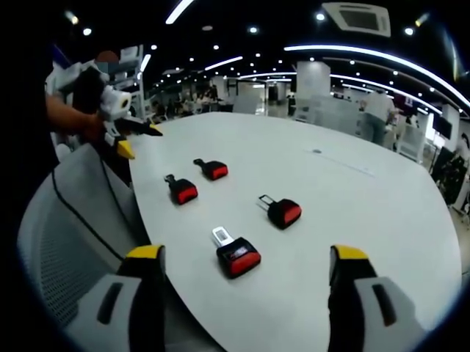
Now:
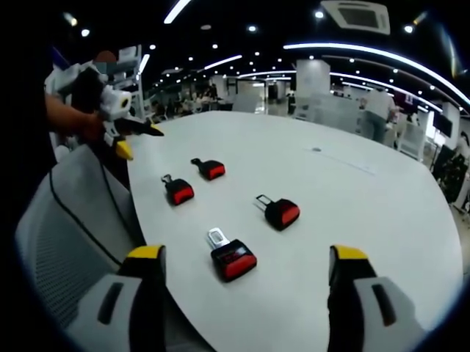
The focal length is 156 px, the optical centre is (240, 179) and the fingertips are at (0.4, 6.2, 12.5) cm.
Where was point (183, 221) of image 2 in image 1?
[187, 220]
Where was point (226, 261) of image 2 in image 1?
[231, 258]
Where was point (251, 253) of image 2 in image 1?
[255, 250]
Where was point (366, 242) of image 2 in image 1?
[366, 242]
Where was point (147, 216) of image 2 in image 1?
[151, 215]
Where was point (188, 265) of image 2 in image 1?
[193, 263]
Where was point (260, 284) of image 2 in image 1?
[263, 282]
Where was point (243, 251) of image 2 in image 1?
[247, 248]
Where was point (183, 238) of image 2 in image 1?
[187, 237]
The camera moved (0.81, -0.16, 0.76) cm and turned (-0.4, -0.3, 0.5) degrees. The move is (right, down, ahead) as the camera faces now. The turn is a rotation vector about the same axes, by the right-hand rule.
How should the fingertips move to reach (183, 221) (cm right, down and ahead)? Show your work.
Match in image 1: (187, 220)
Lens distortion: small
With the camera's turn undone = (187, 220) rotated by (0.4, 0.3, -0.5) degrees = (188, 219)
Shift in x = 188 - 183 = 5 px, too small to triangulate
Estimated depth ≈ 27.3 cm
Right of the camera ≈ -10.9 cm
Down from the camera ≈ 8.0 cm
From the fingertips = (right, down, depth) - fingertips = (-10.9, 8.0, 27.3) - (0.4, 6.2, 12.5) = (-11.3, 1.8, 14.8) cm
If I closed now, would that point be between the fingertips? no
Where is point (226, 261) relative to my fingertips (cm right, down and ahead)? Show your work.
Match in image 1: (231, 258)
Lens distortion: small
With the camera's turn undone = (231, 258) rotated by (0.4, 0.3, -0.5) degrees = (233, 257)
Shift in x = 233 - 226 = 7 px, too small to triangulate
Estimated depth ≈ 17.5 cm
Right of the camera ≈ -1.8 cm
Down from the camera ≈ 10.2 cm
From the fingertips = (right, down, depth) - fingertips = (-1.8, 10.2, 17.5) - (0.4, 6.2, 12.5) = (-2.2, 4.0, 5.0) cm
If I closed now, would that point be between the fingertips? no
